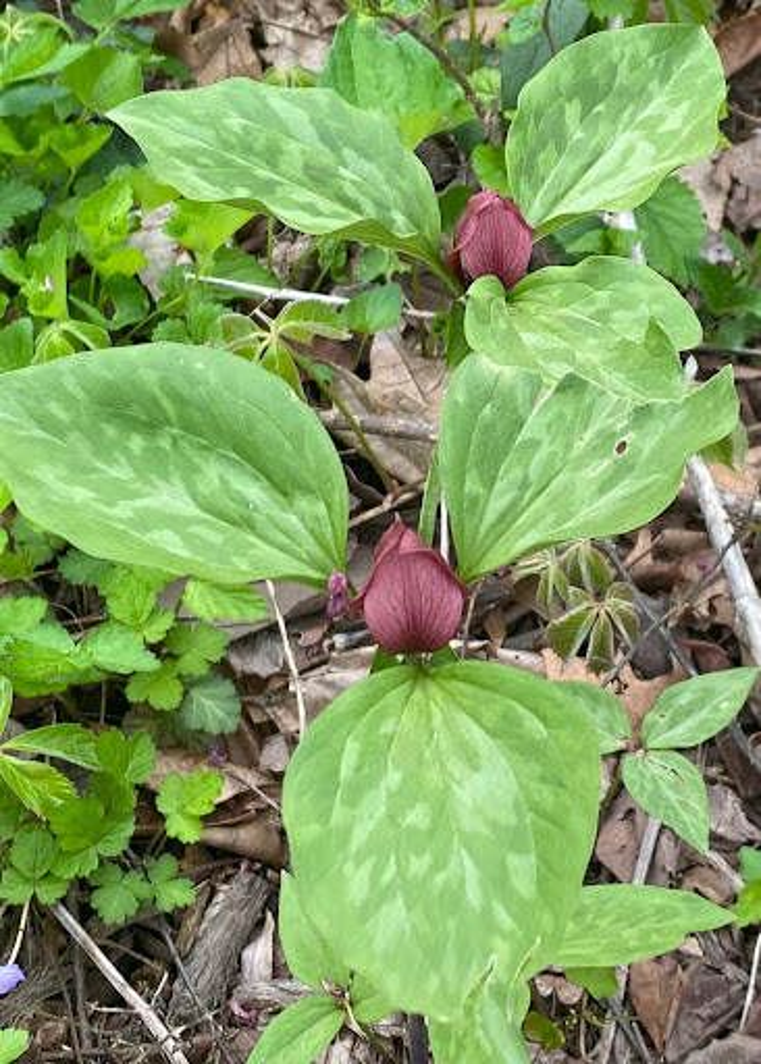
Distance from the thin dry stick near x=296, y=294 to the brown dead leaf near x=398, y=400, in centimetres? Looks like 5 centimetres.
